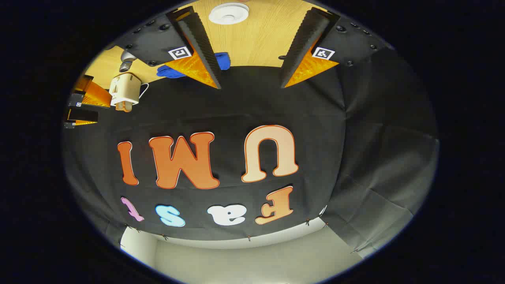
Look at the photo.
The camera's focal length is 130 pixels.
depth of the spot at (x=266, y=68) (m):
0.62
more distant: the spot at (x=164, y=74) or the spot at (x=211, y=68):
spot at (x=164, y=74)
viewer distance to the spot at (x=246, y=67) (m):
0.61
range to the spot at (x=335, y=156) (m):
0.68
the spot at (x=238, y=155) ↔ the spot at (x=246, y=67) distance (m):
0.56
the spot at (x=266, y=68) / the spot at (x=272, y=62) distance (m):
0.05
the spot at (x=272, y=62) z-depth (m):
0.58
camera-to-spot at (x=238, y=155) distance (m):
0.62
